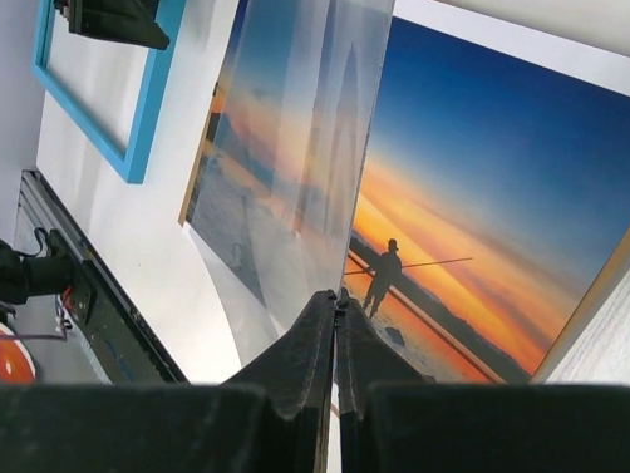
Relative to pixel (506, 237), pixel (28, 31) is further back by 605 mm.
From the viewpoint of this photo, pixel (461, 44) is 307 mm away.
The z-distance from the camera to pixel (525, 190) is 279 mm.
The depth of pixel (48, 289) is 785 mm.
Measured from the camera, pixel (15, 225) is 1045 mm away.
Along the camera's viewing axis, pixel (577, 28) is 264 mm out.
